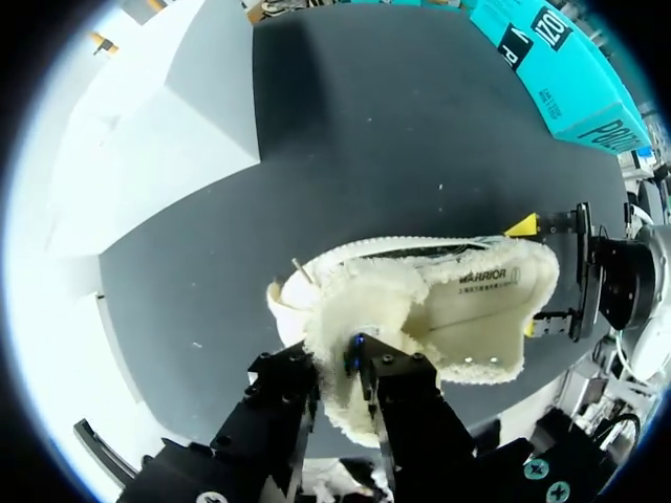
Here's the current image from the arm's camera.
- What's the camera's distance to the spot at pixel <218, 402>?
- 0.216 meters
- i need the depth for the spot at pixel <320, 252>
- 0.197 meters
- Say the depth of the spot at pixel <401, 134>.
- 0.188 meters
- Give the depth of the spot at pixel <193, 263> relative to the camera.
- 0.205 meters
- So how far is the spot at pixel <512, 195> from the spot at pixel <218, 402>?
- 0.442 meters
